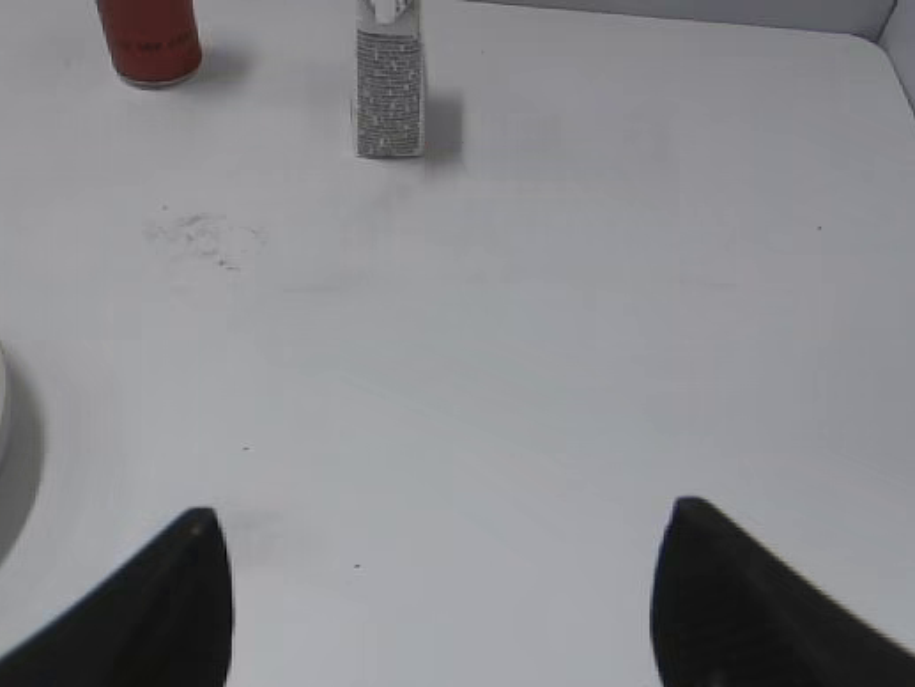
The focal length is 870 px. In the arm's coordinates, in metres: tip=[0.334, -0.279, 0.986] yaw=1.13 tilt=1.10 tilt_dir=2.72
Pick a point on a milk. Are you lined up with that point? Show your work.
Milk: at (392, 82)
Spot straight below the gripper: below the picture
Error right in the picture ≈ -0.031 m
Error up in the picture ≈ 0.378 m
Picture right, in the arm's axes = (cos(yaw), sin(yaw)) = (cos(1.13), sin(1.13)) = (0.427, 0.904)
Picture up, in the arm's axes = (-sin(yaw), cos(yaw)) = (-0.904, 0.427)
Move = error right × picture right + error up × picture up = -0.031 × (0.427, 0.904) + 0.378 × (-0.904, 0.427) = (-0.355, 0.133) m
New position = tip + move = (0.334, -0.279) + (-0.355, 0.133) = (-0.021, -0.146) m
Distance to move = √((-0.355)² + 0.133²) = 0.379 m
Lined up (within 0.02 m)? 0.379 ≥ 0.02, so no
